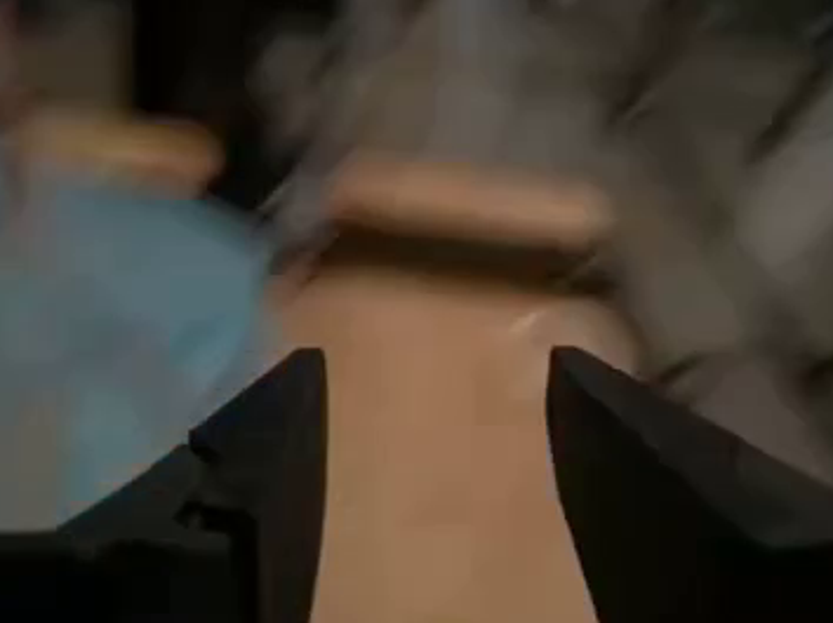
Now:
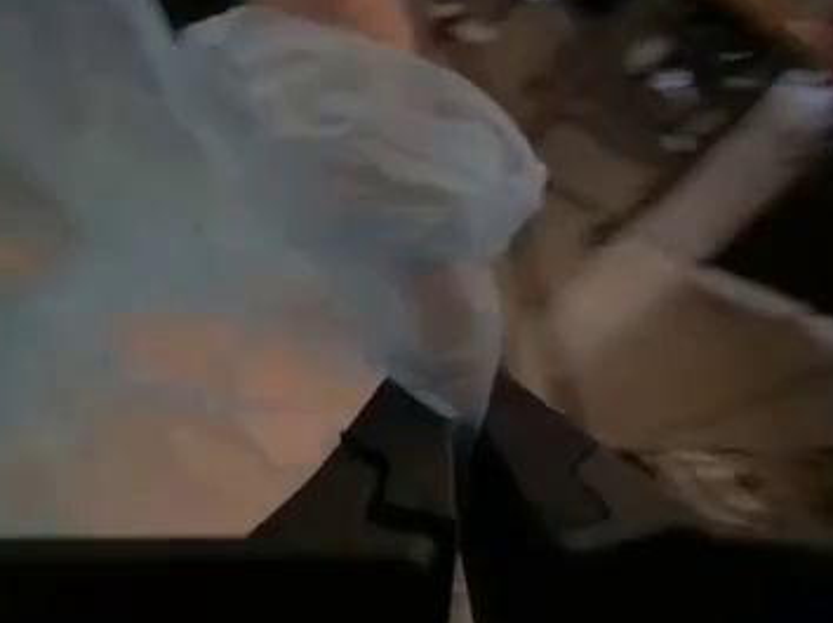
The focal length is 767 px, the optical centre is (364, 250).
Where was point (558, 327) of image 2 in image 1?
[745, 243]
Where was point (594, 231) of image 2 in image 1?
[759, 138]
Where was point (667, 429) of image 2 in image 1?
out of view
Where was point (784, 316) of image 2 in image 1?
out of view
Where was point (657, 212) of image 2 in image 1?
out of view
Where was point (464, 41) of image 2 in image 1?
out of view
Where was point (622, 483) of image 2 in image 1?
on the gripper
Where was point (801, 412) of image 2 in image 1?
out of view
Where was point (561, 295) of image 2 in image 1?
[742, 210]
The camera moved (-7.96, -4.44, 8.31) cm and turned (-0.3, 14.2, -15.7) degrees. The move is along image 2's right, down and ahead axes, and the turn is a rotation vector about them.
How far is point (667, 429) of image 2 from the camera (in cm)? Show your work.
Match in image 1: out of view, so can't triangulate
Depth: about 218.8 cm
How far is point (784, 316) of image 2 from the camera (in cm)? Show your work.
Match in image 1: out of view, so can't triangulate
Depth: about 317.8 cm
